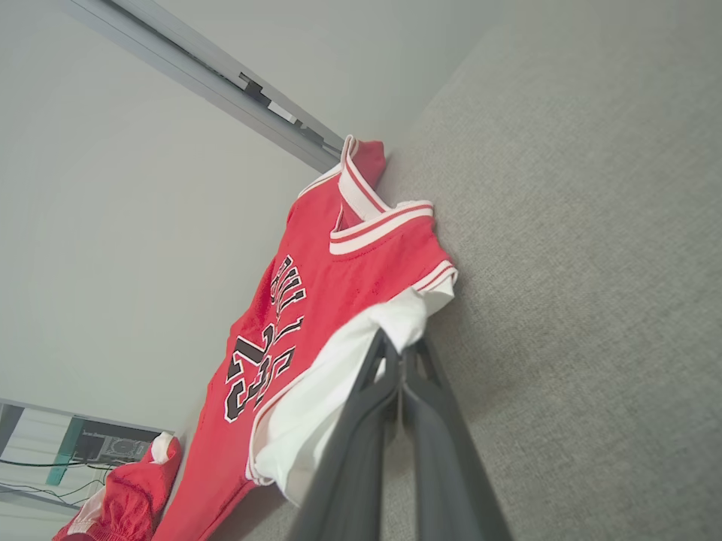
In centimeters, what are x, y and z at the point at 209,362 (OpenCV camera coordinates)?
(-36.7, 22.5, 94.5)

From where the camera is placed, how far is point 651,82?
0.538 ft

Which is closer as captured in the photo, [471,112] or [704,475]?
[704,475]

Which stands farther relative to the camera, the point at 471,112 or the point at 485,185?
the point at 471,112

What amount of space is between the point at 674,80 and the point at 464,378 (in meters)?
0.173

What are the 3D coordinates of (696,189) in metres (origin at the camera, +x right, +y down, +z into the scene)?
(0.131, -0.032, 0.130)

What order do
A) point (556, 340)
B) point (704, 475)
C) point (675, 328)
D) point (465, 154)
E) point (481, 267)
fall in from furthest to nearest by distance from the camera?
point (465, 154)
point (481, 267)
point (556, 340)
point (675, 328)
point (704, 475)

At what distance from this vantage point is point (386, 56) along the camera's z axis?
551 millimetres

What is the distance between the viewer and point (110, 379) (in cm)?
93.2

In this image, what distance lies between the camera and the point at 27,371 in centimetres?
88.9

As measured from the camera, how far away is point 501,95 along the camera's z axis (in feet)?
0.870

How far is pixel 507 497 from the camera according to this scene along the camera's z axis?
142mm

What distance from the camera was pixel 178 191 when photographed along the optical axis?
669 mm

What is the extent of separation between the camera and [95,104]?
22.78 inches

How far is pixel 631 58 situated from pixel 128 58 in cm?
62.5

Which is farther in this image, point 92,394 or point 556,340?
point 92,394

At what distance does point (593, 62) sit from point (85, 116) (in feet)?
2.246

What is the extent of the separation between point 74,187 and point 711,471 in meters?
0.829

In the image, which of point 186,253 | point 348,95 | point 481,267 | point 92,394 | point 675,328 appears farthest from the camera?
point 92,394

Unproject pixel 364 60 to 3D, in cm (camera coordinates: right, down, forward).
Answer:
(0.6, -31.6, 55.4)

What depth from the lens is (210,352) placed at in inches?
36.41

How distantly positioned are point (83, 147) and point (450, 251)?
2.147ft
